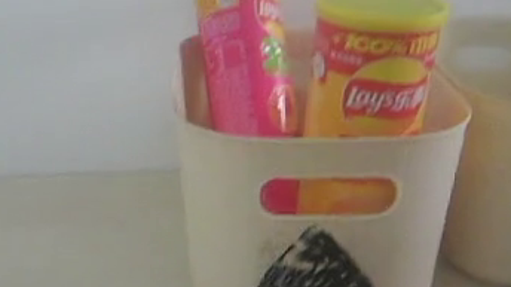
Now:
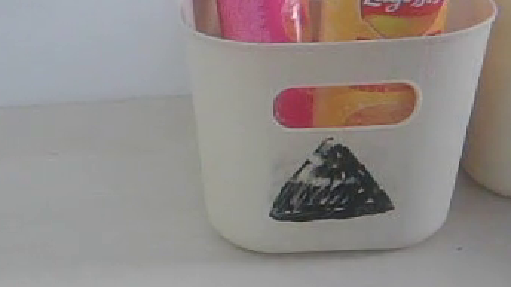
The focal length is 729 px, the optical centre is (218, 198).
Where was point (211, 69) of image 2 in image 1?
[202, 158]
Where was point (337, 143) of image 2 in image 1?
[321, 230]
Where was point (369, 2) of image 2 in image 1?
[351, 104]
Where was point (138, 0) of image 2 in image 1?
[132, 84]
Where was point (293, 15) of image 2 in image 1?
[279, 105]
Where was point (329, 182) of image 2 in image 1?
[312, 266]
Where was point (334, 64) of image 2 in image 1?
[319, 158]
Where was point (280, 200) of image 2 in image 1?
[265, 281]
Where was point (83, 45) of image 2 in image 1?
[78, 124]
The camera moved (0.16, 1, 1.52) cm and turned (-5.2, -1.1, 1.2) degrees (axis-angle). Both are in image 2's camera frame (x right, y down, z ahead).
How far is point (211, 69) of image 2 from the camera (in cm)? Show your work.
In image 1: (202, 158)
Lens distortion: small
Corrected for the turn = (202, 158) rotated by (5.2, 1.1, -1.2) degrees = (214, 91)
Disparity in y = 91 − 69 = 22 px
Pixels from centre = 91 − 198 = -107 px
Depth = (focal length × move down − pixels from centre × move ahead) ÷ disparity = (729 × 1 − (-107) × 1.52) ÷ 22 = (729 − (-162.64)) ÷ 22 = 891.64 ÷ 22 = 40.5 cm
